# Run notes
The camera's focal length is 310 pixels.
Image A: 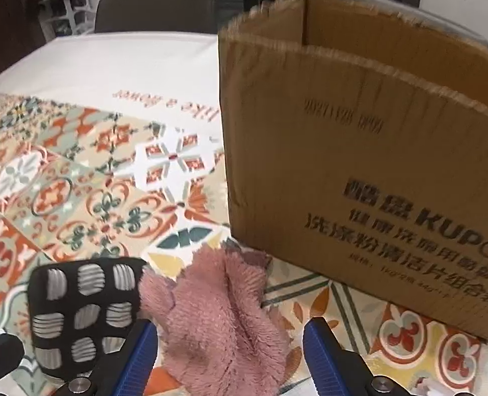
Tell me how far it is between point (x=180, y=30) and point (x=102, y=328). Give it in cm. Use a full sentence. The distance of point (x=180, y=30) from point (x=102, y=328) is about 63.8 cm.
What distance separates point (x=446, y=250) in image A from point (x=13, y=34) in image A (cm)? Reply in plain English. Straight-line distance, point (x=446, y=250) in image A to point (x=13, y=34) in image A: 223.5 cm.
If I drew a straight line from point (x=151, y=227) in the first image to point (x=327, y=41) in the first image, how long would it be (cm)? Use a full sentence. The Euclidean distance from point (x=151, y=227) in the first image to point (x=327, y=41) in the first image measures 20.8 cm.
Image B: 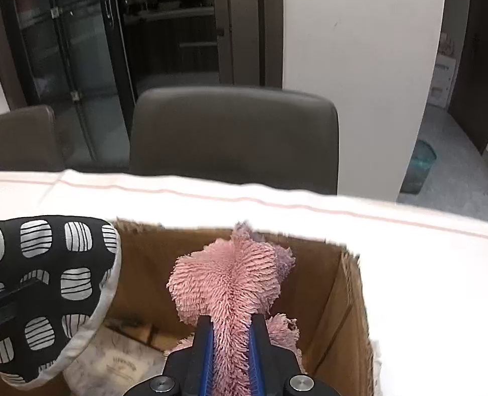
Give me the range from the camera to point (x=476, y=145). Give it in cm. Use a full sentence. Point (x=476, y=145) lies at roughly 217.0 cm from the camera.
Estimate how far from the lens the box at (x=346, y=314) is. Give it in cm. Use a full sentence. The box at (x=346, y=314) has a depth from the camera of 16.2 cm.
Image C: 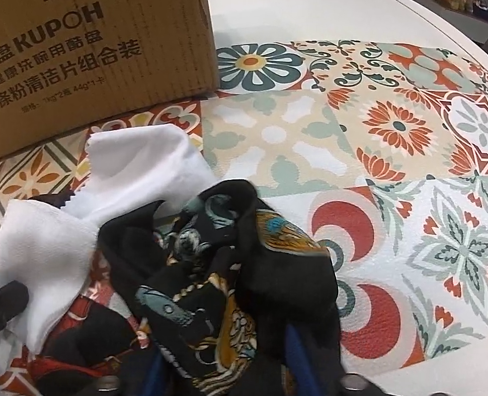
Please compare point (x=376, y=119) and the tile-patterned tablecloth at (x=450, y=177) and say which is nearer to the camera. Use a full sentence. Checking point (x=376, y=119) against the tile-patterned tablecloth at (x=450, y=177), the one with less depth is the tile-patterned tablecloth at (x=450, y=177).
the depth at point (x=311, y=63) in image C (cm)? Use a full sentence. Point (x=311, y=63) in image C lies at roughly 24.9 cm from the camera.
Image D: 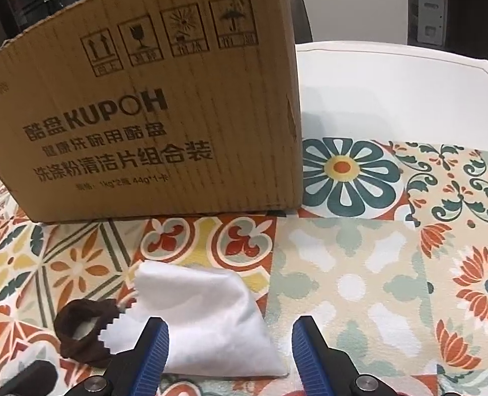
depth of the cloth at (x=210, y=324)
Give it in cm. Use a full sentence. The distance from the camera to the cloth at (x=210, y=324) is 13.1 cm.
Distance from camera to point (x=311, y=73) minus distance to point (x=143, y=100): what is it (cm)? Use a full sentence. Depth-wise, point (x=311, y=73) exceeds point (x=143, y=100) by 22.1 cm.
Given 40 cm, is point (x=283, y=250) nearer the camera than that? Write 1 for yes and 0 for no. 1
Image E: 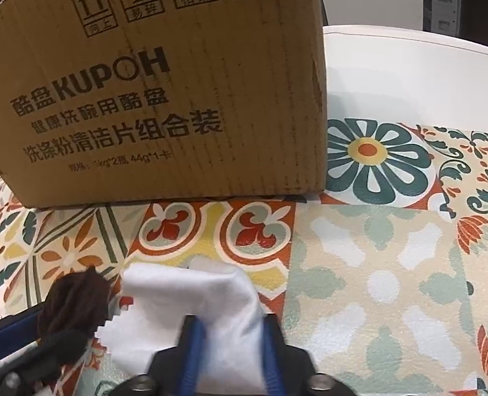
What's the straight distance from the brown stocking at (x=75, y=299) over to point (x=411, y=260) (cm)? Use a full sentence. The distance separating the brown stocking at (x=75, y=299) and point (x=411, y=260) is roughly 16.4 cm.
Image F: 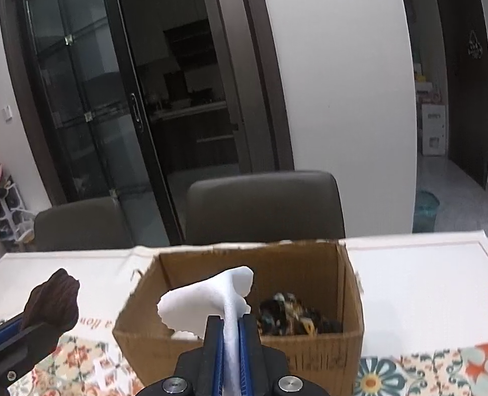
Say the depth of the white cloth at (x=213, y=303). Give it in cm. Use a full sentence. Seen from the camera, the white cloth at (x=213, y=303) lies at a depth of 12.1 cm.
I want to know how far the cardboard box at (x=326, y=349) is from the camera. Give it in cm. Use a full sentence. The cardboard box at (x=326, y=349) has a depth from the camera of 21.9 cm.
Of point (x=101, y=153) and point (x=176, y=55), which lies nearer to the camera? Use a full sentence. Out of point (x=101, y=153) and point (x=176, y=55), closest to the camera is point (x=101, y=153).
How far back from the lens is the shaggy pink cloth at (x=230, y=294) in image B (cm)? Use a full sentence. The estimated depth of the shaggy pink cloth at (x=230, y=294) in image B from the camera is 11.5 cm.
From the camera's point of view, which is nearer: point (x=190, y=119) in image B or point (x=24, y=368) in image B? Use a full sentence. Out of point (x=190, y=119) in image B and point (x=24, y=368) in image B, closest to the camera is point (x=24, y=368) in image B.
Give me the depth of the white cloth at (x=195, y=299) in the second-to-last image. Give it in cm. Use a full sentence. The distance between the lens and the white cloth at (x=195, y=299) in the second-to-last image is 10.9 cm.
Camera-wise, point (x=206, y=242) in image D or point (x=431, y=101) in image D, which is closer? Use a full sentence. Of the two, point (x=206, y=242) in image D and point (x=431, y=101) in image D, the one nearest the camera is point (x=206, y=242) in image D.
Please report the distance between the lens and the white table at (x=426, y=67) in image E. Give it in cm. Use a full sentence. From the lens, the white table at (x=426, y=67) in image E is about 28.8 cm away.
